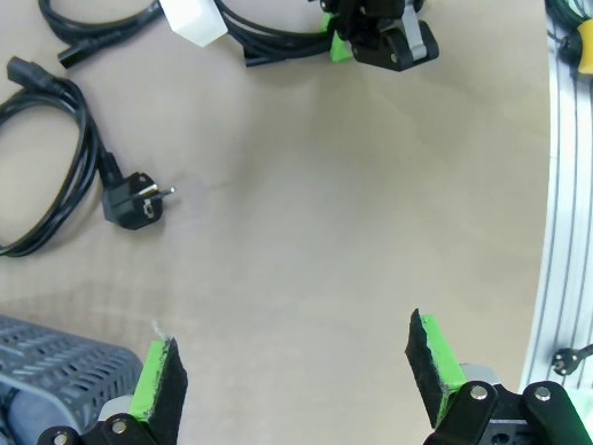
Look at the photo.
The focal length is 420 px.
The surface at (277, 381) is at a depth of 294 millimetres.
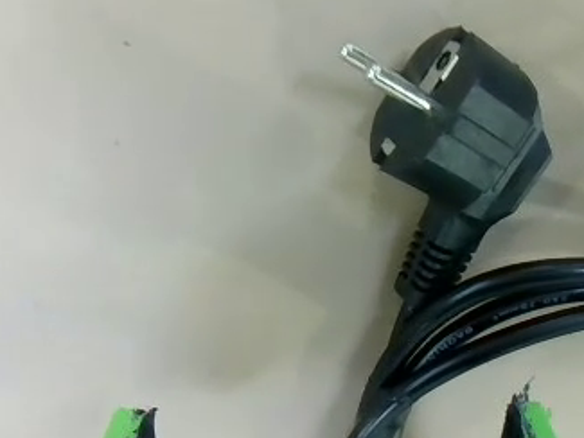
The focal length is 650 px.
The surface at (153, 61) is at a depth of 163 millimetres.
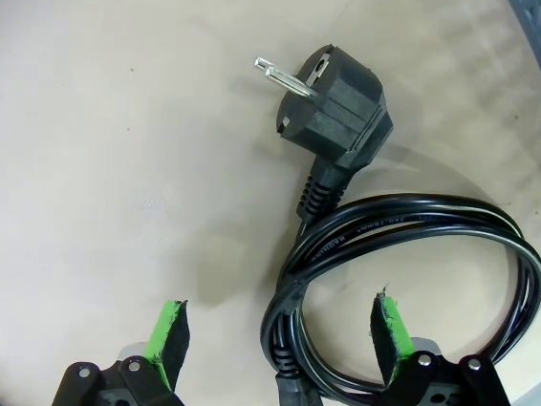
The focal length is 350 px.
The coil near (407, 289) is at a depth of 165 millimetres.
